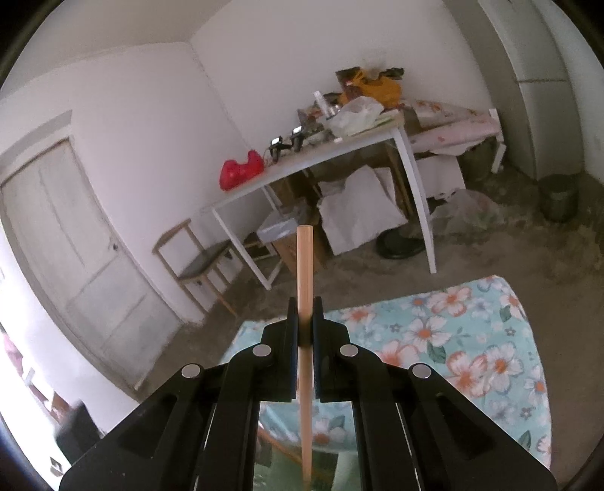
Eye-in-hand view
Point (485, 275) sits 81 centimeters from the camera.
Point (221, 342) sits 129 centimeters from the camera.
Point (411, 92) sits 143 centimeters from the camera.
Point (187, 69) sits 170 centimeters from the camera.
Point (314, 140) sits 108 centimeters from the camera.
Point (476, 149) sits 125 centimeters from the camera.
